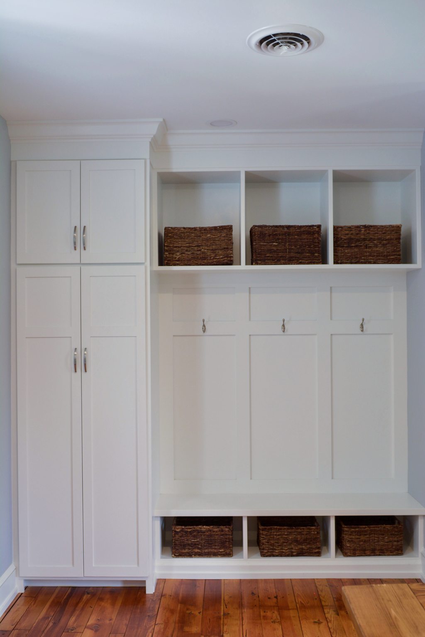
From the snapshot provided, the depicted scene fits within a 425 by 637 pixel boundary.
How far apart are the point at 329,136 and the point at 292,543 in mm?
2349

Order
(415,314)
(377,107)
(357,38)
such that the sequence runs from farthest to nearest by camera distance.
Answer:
(415,314)
(377,107)
(357,38)

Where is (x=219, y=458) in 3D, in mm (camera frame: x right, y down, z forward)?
(46, 883, 3367)

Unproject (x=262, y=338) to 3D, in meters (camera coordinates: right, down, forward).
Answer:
(0.32, 0.13, 3.38)

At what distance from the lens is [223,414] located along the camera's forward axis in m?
3.37

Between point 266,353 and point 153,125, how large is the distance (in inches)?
59.2

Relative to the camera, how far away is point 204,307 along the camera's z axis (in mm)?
3373

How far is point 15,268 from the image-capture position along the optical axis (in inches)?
115

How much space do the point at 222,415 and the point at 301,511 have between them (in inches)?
28.9

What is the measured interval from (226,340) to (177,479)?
925 millimetres

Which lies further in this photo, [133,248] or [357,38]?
[133,248]

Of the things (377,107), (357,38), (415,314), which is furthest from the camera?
(415,314)

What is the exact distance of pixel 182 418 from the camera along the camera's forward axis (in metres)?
3.37

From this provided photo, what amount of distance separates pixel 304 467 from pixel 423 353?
1.01 meters

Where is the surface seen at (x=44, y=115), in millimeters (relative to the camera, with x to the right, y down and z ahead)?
(-867, -1049, 2760)

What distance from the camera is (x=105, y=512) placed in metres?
2.90

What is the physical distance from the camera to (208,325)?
337 centimetres

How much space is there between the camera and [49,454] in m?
2.92

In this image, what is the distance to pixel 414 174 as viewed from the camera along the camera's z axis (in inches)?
123

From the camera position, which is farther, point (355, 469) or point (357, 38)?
point (355, 469)

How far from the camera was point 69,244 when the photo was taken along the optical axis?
2.91 m

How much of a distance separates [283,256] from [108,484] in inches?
63.5

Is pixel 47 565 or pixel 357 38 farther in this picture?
pixel 47 565
